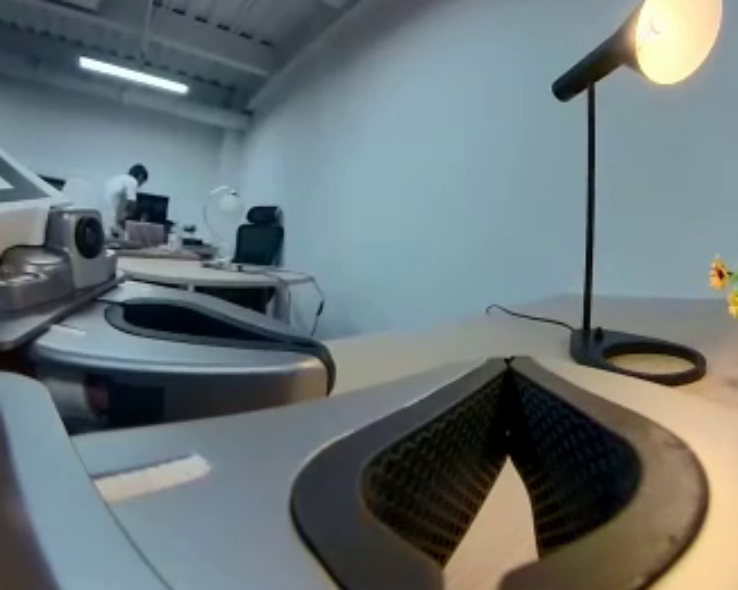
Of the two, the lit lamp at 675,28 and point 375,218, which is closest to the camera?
the lit lamp at 675,28

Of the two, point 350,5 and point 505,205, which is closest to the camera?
point 505,205

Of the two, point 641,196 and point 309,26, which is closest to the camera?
point 641,196

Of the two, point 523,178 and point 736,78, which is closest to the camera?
point 736,78

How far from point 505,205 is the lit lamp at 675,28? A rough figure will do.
41 in

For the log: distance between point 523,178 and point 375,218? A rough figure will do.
38 in

